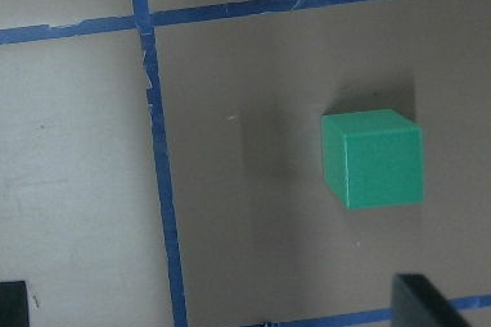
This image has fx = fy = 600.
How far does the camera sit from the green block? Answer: Around 36.6 cm.
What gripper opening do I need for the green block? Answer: I'd say 6.2 cm.
